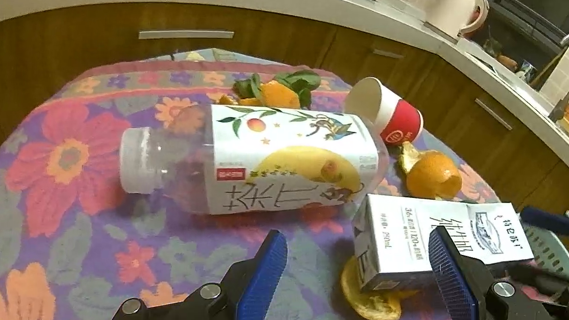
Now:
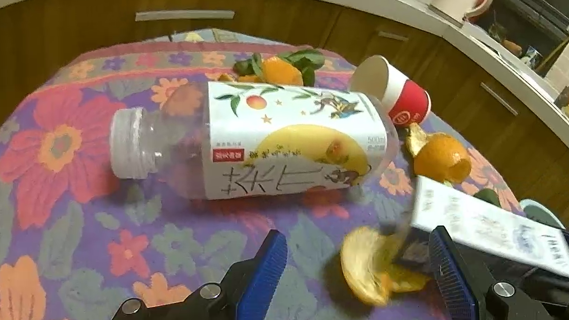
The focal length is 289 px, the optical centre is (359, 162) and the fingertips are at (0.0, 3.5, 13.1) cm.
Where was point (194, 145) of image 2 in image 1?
[197, 163]
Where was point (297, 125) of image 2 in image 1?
[294, 146]
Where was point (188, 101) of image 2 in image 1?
[190, 121]
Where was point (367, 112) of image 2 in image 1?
[360, 134]
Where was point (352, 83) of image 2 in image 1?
[346, 104]
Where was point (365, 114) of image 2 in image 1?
[357, 135]
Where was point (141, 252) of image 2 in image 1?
[147, 262]
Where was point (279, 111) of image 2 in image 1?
[277, 133]
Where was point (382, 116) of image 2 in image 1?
[374, 137]
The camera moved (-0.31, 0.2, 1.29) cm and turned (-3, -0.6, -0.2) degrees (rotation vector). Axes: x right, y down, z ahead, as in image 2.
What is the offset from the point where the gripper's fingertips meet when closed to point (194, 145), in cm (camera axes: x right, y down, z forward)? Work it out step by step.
In image 1: (197, 163)
Lens distortion: too large to triangulate
Depth ≈ 12.8 cm
Right of the camera ≈ -8.3 cm
Down from the camera ≈ -0.8 cm
Offset = (right, down, depth) - fingertips = (-8.3, -0.8, 12.8) - (0.0, 3.5, 13.1) = (-8.3, -4.3, -0.3) cm
Between the fingers? no
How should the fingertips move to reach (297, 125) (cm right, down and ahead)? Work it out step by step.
In image 1: (294, 146)
Lens distortion: small
Corrected for the turn = (294, 146) rotated by (3, 0.6, 0.2) degrees = (297, 131)
Parallax in y = 131 - 125 = 6 px, too small to triangulate
Depth ≈ 15.5 cm
Right of the camera = (x - centre x) * depth / focal length = (297 - 359) * 15.5 / 289 = -3.3 cm
Down from the camera = (y - centre y) * depth / focal length = (125 - 162) * 15.5 / 289 = -2.0 cm
Offset = (right, down, depth) - fingertips = (-3.3, -2.0, 15.5) - (0.0, 3.5, 13.1) = (-3.3, -5.5, 2.4) cm
Between the fingers? no
